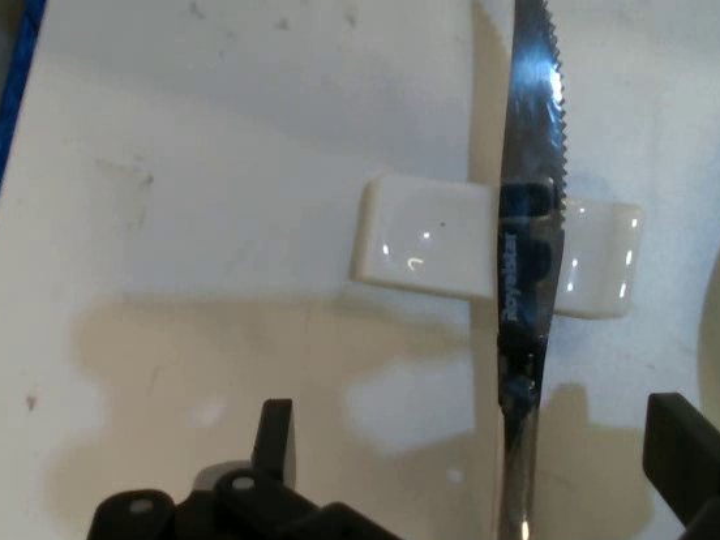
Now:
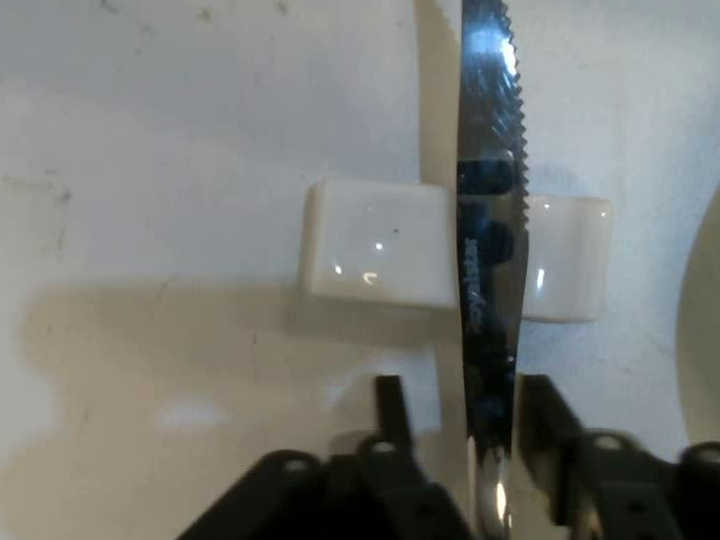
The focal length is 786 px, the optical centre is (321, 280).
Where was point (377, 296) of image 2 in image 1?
[422, 283]
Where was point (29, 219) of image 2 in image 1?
[116, 198]
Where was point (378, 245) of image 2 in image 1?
[426, 234]
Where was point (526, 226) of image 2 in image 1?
[562, 226]
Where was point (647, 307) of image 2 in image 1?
[673, 308]
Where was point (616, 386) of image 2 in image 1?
[639, 380]
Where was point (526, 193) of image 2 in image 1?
[564, 196]
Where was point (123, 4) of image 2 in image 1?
[210, 12]
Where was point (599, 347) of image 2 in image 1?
[625, 343]
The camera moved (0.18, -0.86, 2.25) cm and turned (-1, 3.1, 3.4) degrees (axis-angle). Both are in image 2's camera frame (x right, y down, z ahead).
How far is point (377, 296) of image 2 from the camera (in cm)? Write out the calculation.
In image 1: (422, 283)
Lens distortion: small
Without the rotation = (422, 283) rotated by (1, -3.1, -3.4) degrees = (379, 265)
Shift in y = 265 - 296 = -31 px
Pixels from centre = 265 - 280 = -15 px
Depth = (focal length * move down - pixels from centre * move ahead) / shift = (786 * (-0.86) - (-15) * 2.25) / (-31) = (-675.96 - (-33.75)) / (-31) = -642.21 / (-31) = 20.7 cm
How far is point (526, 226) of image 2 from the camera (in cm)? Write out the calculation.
In image 1: (562, 226)
Lens distortion: small
Without the rotation = (562, 226) rotated by (1, -3.1, -3.4) degrees = (513, 200)
Shift in y = 200 - 226 = -26 px
Pixels from centre = 200 - 280 = -80 px
Depth = (focal length * move down - pixels from centre * move ahead) / shift = (786 * (-0.86) - (-80) * 2.25) / (-26) = (-675.96 - (-180)) / (-26) = -495.96 / (-26) = 19.1 cm
